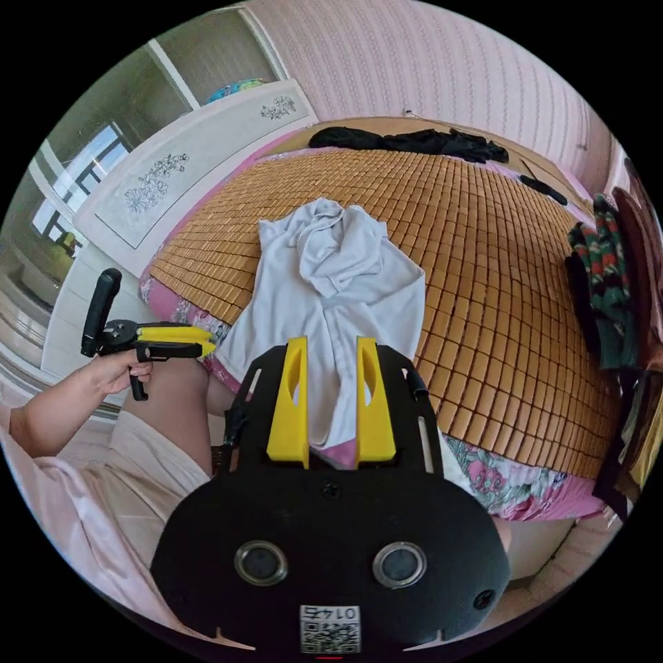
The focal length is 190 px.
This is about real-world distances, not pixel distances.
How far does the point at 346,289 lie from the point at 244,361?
197 millimetres

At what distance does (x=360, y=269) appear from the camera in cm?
28.8

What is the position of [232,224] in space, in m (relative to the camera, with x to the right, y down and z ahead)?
(-0.302, -0.344, 0.485)

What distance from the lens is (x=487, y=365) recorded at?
203 mm

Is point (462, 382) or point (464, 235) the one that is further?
point (464, 235)

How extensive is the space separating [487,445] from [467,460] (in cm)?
3.3

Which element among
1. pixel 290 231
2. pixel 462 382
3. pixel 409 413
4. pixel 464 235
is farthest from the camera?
pixel 290 231

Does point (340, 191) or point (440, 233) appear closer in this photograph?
point (440, 233)

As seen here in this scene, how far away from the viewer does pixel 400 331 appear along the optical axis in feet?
0.779

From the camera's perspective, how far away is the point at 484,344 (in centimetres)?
21.2

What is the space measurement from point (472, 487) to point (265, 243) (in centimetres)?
54.6

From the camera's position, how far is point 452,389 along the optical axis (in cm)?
20.6

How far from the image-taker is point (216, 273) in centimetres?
40.2

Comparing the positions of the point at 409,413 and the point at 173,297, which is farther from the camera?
the point at 173,297

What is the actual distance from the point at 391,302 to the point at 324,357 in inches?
4.65

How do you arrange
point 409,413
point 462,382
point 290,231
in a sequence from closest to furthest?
point 409,413 < point 462,382 < point 290,231

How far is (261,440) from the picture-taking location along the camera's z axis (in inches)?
2.40

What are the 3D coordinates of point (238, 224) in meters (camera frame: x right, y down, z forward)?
(-0.271, -0.330, 0.470)

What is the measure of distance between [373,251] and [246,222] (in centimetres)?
40.1

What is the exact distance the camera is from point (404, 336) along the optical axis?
0.235 meters

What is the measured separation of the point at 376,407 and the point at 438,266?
0.293m

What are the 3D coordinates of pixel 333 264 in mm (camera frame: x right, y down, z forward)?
(2, -118, 297)

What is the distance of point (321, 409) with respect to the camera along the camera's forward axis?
0.235m
